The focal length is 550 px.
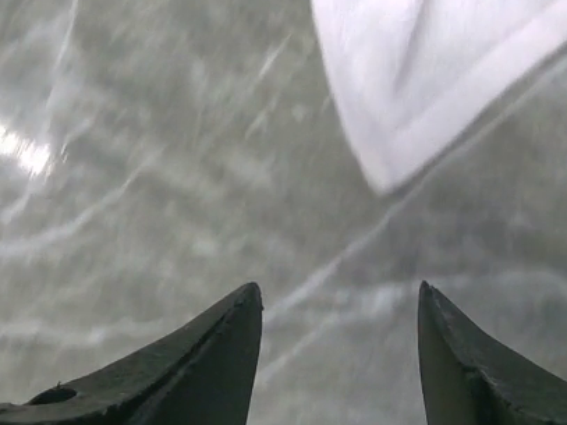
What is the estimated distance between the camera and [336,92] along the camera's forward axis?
202mm

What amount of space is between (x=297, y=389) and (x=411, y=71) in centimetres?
14.4

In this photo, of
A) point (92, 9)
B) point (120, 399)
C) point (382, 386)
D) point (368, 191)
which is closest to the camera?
point (120, 399)

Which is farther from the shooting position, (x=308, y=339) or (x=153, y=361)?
(x=308, y=339)

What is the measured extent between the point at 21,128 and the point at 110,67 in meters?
0.04

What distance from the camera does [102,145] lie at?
205mm

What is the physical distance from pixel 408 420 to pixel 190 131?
0.17 m

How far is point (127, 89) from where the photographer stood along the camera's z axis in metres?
0.20

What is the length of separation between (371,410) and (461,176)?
0.12 metres

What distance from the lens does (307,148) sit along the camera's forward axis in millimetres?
209

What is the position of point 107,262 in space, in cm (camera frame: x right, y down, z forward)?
(-6.6, 1.9, 21.9)

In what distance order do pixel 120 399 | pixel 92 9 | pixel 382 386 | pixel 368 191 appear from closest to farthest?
1. pixel 120 399
2. pixel 92 9
3. pixel 368 191
4. pixel 382 386

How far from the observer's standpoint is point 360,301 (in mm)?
231

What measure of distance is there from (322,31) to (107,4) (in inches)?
2.80

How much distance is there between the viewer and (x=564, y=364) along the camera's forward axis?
0.815 ft

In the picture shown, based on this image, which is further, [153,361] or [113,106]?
[113,106]

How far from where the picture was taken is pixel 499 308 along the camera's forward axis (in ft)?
0.77

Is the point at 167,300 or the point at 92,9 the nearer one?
the point at 92,9

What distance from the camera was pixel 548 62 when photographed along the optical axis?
202 millimetres

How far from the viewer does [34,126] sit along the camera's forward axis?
0.661ft

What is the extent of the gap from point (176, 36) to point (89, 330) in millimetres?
119

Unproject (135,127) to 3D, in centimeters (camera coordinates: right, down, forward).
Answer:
(-5.1, -3.0, 20.3)

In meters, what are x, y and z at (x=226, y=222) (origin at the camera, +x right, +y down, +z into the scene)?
(-0.021, 0.004, 0.216)
